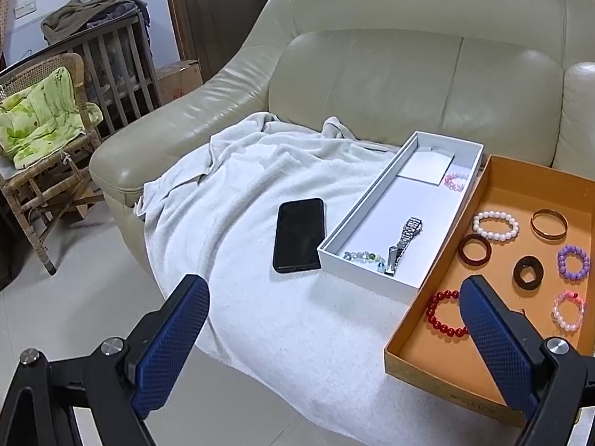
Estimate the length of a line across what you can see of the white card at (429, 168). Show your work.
Physical size ≈ 7.4 cm
Endpoints: (407, 160), (445, 174)
Size in pixels = √((445 - 407)² + (174 - 160)²) = 40 px
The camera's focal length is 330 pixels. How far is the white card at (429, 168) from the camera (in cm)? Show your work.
Distance from the camera = focal length × physical size / size in pixels = 330 × 7.4 / 40 = 61.0 cm
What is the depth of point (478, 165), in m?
0.53
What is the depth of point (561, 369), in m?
0.06
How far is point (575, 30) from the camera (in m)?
0.52
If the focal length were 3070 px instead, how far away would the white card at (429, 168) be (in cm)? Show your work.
Distance from the camera = focal length × physical size / size in pixels = 3070 × 7.4 / 40 = 568.0 cm
